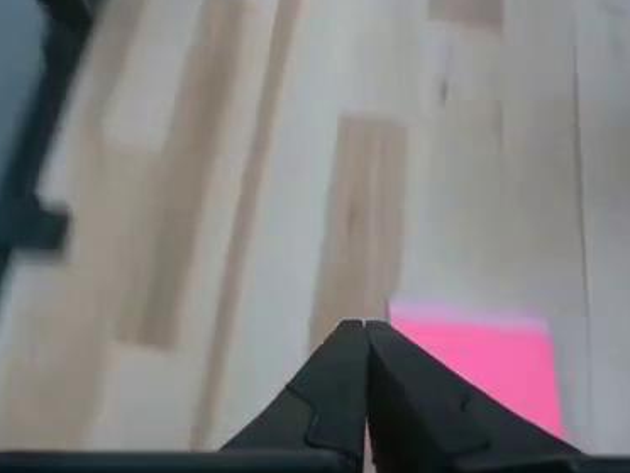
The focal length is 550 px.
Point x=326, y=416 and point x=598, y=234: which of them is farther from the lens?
point x=598, y=234
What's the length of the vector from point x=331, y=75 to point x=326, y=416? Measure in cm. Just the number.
26.7
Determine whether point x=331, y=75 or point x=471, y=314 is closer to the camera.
point x=471, y=314
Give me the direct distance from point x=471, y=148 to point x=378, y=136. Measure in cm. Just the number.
5.1
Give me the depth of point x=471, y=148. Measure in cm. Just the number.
29.8
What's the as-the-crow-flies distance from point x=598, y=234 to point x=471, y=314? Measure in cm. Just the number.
8.3
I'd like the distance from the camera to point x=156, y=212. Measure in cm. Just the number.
27.3
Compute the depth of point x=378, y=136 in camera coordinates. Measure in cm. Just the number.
29.7
